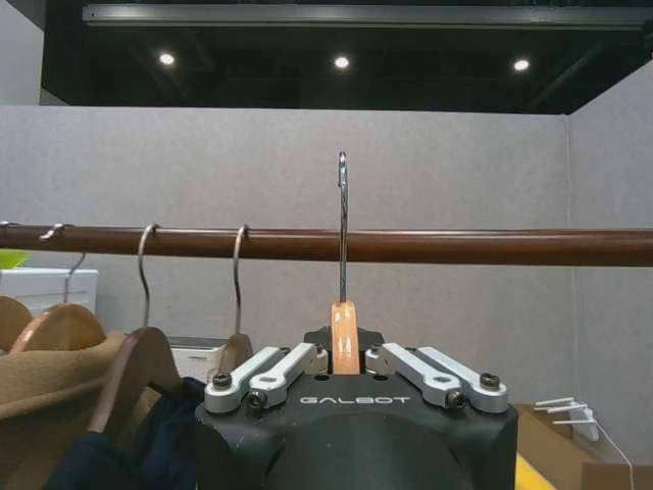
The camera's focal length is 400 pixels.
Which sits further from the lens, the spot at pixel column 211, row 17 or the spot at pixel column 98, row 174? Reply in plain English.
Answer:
Comparing the spot at pixel column 211, row 17 and the spot at pixel column 98, row 174, the more distant object is the spot at pixel column 211, row 17.
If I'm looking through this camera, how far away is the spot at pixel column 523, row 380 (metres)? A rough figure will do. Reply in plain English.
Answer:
The spot at pixel column 523, row 380 lies at roughly 1.9 meters from the camera.
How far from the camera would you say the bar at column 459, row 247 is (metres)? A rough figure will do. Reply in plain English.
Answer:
The camera depth at the bar at column 459, row 247 is 0.3 meters.
